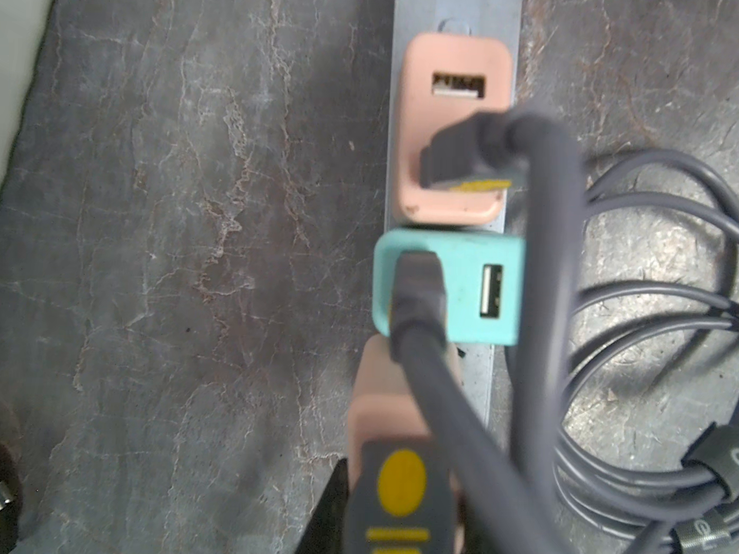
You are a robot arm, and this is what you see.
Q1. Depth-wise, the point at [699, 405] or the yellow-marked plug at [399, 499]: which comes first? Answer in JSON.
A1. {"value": "yellow-marked plug at [399, 499]"}

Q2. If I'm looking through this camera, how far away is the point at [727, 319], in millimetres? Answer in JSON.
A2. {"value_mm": 140}

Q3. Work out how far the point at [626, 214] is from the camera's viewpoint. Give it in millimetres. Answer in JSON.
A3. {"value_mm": 143}

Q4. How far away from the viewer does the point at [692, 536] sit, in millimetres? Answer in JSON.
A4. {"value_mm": 139}

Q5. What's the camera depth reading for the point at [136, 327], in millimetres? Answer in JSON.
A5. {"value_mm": 181}

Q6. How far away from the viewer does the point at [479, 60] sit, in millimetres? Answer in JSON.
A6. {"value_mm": 79}

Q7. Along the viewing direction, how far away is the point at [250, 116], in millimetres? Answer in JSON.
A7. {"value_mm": 162}

